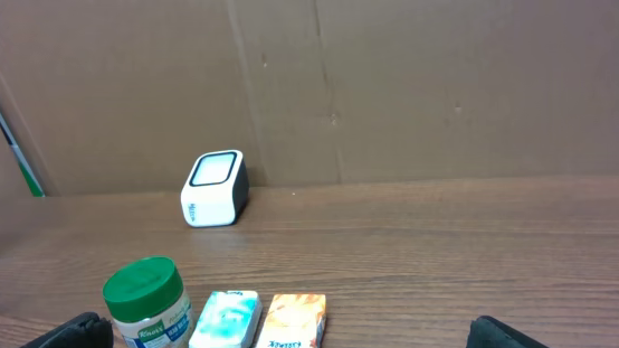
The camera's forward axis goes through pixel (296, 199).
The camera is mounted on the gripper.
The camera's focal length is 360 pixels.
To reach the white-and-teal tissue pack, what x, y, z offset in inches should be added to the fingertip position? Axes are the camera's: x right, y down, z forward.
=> (-2.6, 3.6, 9.0)
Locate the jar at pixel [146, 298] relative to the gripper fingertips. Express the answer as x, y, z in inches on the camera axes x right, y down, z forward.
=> (-5.0, 1.9, 8.3)
